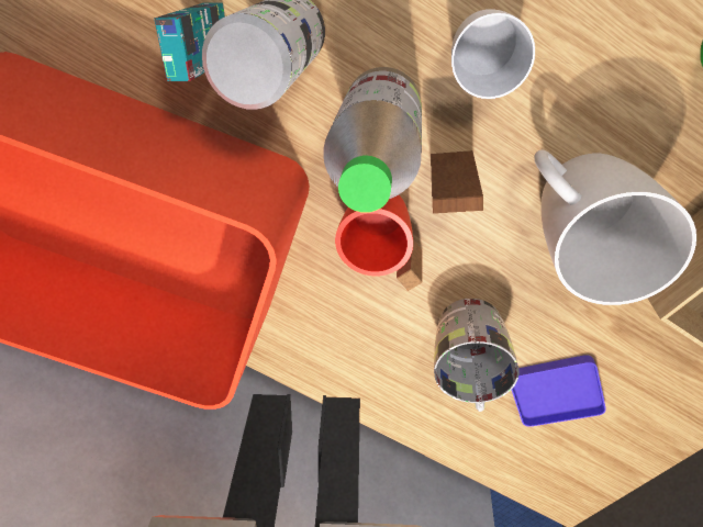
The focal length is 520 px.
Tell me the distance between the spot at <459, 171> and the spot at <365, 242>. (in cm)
11.8 centimetres.
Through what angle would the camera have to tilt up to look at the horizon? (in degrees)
57 degrees.
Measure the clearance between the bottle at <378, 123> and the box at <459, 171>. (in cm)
2.6 centimetres.
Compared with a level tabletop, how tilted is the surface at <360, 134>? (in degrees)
60 degrees.
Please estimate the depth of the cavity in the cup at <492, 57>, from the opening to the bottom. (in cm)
5.2 centimetres.
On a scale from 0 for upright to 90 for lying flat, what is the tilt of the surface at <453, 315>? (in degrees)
7 degrees.
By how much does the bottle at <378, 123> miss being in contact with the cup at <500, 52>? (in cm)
3.3 centimetres.
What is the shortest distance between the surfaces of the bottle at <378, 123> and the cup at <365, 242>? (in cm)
3.4 centimetres.
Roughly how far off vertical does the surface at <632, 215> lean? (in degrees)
13 degrees.
